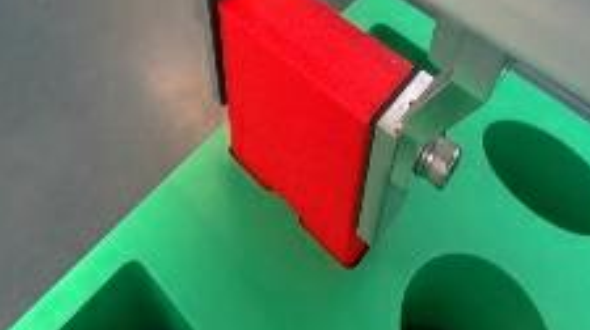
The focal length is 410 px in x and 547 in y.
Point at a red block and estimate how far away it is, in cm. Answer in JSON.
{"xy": [308, 90], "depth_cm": 12.2}
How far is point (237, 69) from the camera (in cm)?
14.1
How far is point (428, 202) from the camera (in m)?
0.159
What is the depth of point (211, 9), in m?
0.136
